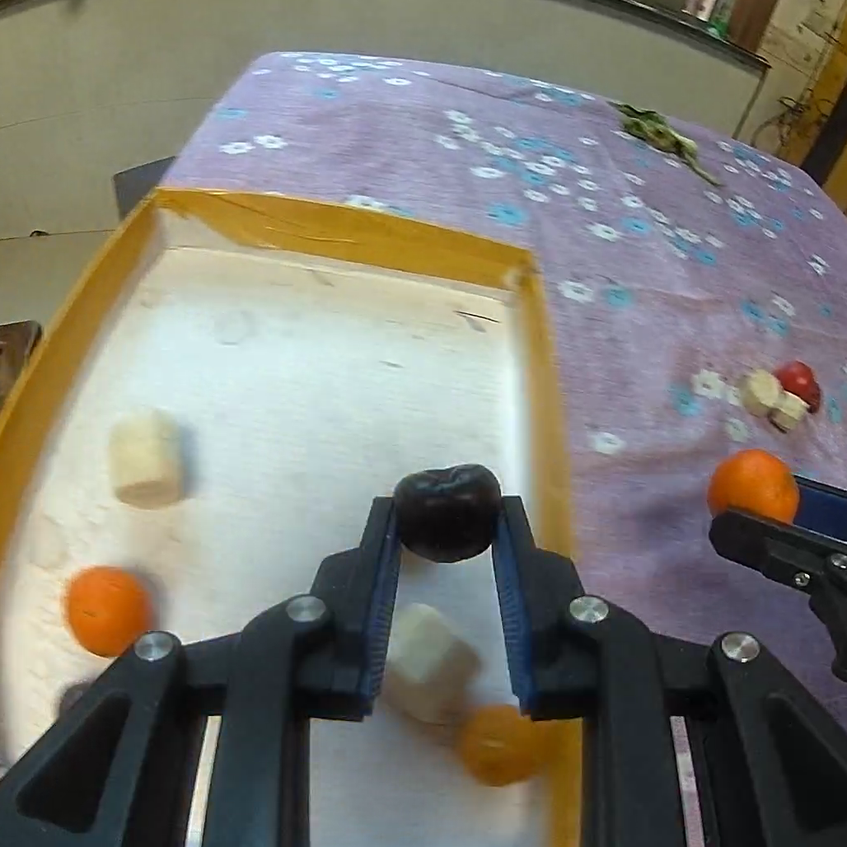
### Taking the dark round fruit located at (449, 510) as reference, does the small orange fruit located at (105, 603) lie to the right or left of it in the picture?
Left

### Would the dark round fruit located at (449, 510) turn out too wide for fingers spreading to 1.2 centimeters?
Yes

